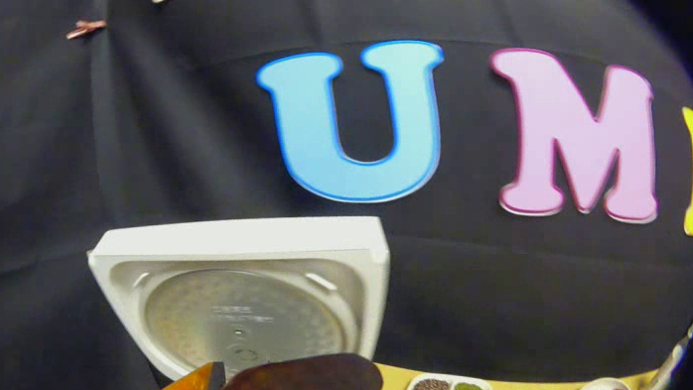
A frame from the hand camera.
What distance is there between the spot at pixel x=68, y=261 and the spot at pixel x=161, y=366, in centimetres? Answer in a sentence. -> The distance of the spot at pixel x=68, y=261 from the spot at pixel x=161, y=366 is about 65.5 centimetres.
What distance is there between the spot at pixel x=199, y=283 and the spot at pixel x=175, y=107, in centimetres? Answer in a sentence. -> The distance of the spot at pixel x=199, y=283 from the spot at pixel x=175, y=107 is about 56.3 centimetres.
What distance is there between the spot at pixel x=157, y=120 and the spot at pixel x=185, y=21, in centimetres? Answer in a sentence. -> The distance of the spot at pixel x=157, y=120 from the spot at pixel x=185, y=21 is about 28.9 centimetres.
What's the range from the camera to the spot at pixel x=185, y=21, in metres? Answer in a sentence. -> The distance between the lens and the spot at pixel x=185, y=21 is 0.578 metres.
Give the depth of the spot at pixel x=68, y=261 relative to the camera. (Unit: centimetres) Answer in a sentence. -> Measured from the camera, the spot at pixel x=68, y=261 is 60.0 centimetres away.
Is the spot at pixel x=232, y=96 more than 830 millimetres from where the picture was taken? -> no
